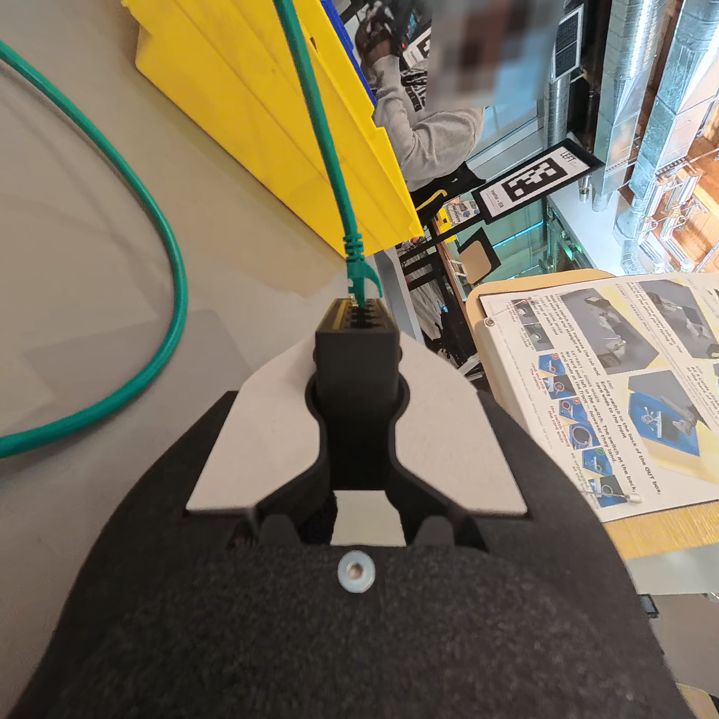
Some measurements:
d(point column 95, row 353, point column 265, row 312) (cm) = 11
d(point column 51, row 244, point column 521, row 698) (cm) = 19
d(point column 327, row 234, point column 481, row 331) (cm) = 23
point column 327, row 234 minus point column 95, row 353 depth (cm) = 24
